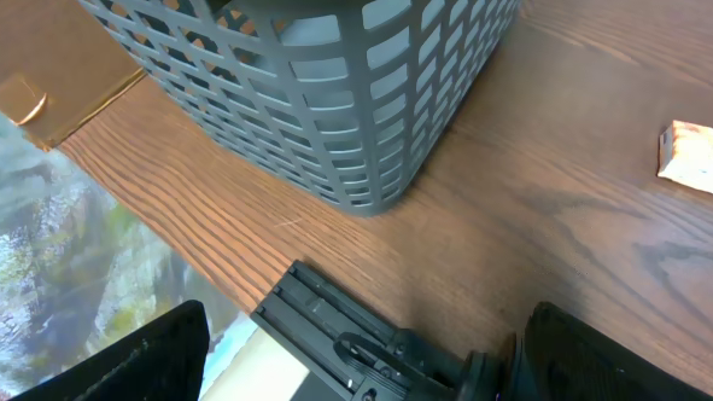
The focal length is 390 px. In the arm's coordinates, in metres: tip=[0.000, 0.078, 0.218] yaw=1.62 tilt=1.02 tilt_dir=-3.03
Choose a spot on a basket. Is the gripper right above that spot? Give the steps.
Basket: pixel (316, 60)
Going straight down, the gripper lands at: (395, 394)
Error right in the image ≈ -0.022 m
Error up in the image ≈ 0.117 m
Image right, in the arm's axes = (cos(yaw), sin(yaw)) = (cos(1.62), sin(1.62)) = (-0.049, 0.999)
Image up, in the arm's axes = (-sin(yaw), cos(yaw)) = (-0.999, -0.049)
Move = error right * image right + error up * image up = -0.022 * (-0.049, 0.999) + 0.117 * (-0.999, -0.049) = (-0.116, -0.028) m
New position = tip + move = (0.000, 0.078) + (-0.116, -0.028) = (-0.116, 0.050) m
Length of the move = sqrt((-0.116)^2 + (-0.028)^2) = 0.119 m
Lined up (within 0.02 m)? 0.119 >= 0.02, so no
